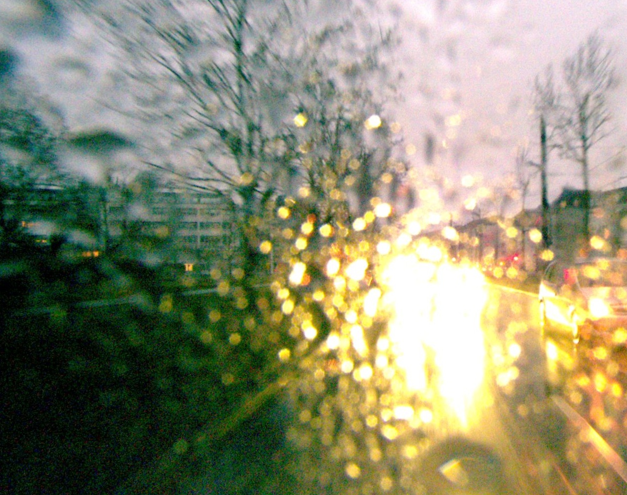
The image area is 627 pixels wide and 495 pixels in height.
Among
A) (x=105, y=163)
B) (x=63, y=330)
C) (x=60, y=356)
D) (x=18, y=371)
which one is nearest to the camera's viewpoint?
(x=18, y=371)

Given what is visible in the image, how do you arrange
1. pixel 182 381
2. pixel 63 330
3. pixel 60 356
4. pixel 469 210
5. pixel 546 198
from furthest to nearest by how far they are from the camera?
1. pixel 469 210
2. pixel 546 198
3. pixel 63 330
4. pixel 60 356
5. pixel 182 381

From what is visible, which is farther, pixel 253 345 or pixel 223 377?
pixel 253 345

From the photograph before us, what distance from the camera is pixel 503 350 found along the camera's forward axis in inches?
327

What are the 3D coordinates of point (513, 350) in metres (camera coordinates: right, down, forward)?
(3.72, 1.91, 8.32)

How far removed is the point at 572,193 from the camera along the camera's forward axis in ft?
147

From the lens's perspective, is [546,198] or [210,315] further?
[546,198]

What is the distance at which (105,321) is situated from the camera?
14.5 meters

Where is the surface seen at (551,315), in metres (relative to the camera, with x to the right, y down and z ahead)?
(4.90, 1.38, 9.03)

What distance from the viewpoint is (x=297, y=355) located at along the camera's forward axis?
845 cm

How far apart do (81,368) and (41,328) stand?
6057 mm

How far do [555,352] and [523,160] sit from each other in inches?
809

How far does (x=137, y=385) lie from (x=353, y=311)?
958cm

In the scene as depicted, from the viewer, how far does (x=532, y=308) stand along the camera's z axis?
11.3m

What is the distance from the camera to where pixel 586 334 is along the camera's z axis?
8.03m

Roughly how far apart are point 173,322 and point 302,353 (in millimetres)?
6659

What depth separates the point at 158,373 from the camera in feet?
24.2

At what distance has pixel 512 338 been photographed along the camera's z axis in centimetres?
943

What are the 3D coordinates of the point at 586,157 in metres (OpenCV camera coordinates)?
(9.87, -3.36, 15.83)

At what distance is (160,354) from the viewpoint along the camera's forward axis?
886 centimetres

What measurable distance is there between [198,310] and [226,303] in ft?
8.36

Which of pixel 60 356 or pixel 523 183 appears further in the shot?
pixel 523 183

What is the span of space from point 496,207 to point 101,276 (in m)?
31.7
